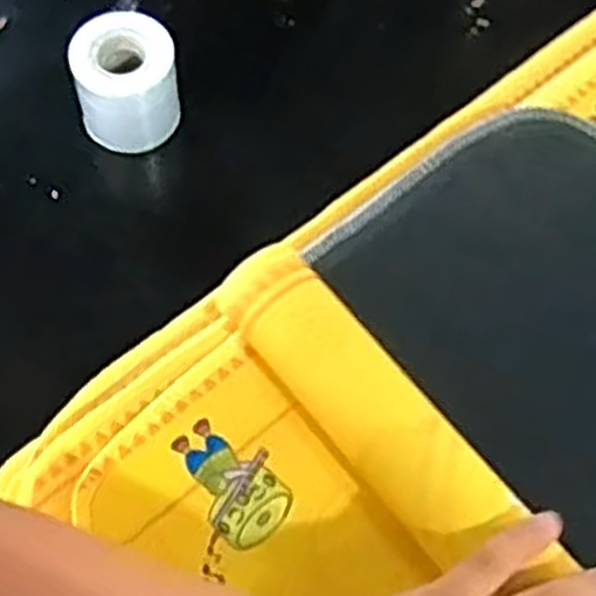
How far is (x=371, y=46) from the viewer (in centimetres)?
65.2

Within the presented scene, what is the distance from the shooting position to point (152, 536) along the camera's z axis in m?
0.463

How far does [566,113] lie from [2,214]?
0.376m

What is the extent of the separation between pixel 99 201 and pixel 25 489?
0.192 metres

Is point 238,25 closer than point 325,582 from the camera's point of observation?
No

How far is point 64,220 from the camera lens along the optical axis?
1.844 ft

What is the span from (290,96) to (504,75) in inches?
5.94

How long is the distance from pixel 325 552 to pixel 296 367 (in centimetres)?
9.6

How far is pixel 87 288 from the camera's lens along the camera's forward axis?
0.539 metres

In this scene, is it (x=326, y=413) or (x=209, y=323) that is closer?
(x=326, y=413)

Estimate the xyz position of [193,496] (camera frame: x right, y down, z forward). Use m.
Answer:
(-0.056, 0.105, 0.475)

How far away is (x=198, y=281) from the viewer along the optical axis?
1.776ft

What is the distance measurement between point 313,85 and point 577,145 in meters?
0.191

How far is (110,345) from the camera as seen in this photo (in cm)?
52.1

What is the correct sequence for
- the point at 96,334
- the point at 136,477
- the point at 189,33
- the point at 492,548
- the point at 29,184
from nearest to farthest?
the point at 492,548 < the point at 136,477 < the point at 96,334 < the point at 29,184 < the point at 189,33

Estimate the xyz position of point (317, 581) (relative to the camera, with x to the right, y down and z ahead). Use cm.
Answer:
(0.9, 14.3, 45.9)

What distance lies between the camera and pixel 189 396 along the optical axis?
49.6cm

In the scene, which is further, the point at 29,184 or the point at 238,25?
the point at 238,25

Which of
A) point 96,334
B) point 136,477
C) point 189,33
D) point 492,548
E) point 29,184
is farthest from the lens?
point 189,33

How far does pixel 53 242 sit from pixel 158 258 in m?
0.069

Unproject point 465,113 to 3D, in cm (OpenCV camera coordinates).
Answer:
(11.2, -12.3, 59.4)

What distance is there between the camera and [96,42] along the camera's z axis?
1.799 feet

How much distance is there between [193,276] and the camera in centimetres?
54.3
